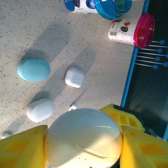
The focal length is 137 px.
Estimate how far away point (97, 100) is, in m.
0.484
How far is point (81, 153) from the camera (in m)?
0.072
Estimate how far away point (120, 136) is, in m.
0.080
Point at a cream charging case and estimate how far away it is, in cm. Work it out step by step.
Location: (83, 131)
Edge pixels: (45, 137), (122, 137)
Size in pixels = 122 - 45 = 77 px
True size ≈ 4.5 cm
Distance from the camera = focal length * true size / size in pixels = 137 * 4.5 / 77 = 8.0 cm
